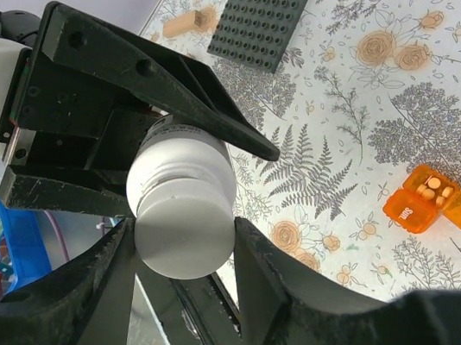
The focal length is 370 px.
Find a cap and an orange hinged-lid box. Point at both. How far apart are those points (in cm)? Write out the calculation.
Cap: at (185, 224), depth ≈ 13.8 cm
Orange hinged-lid box: at (435, 203), depth ≈ 34.4 cm
Gap in the image plane ≈ 23.1 cm
Depth gap = 34.4 - 13.8 = 20.6 cm
Distance = sqrt(gap in the image plane^2 + depth gap^2) = sqrt(23.1^2 + 20.6^2) = 31.0 cm
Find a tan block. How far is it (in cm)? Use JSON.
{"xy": [185, 24], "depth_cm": 61.4}
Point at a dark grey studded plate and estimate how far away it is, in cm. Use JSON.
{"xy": [262, 18], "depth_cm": 51.0}
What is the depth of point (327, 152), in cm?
43.3
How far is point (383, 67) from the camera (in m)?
0.402
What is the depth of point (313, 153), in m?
0.445
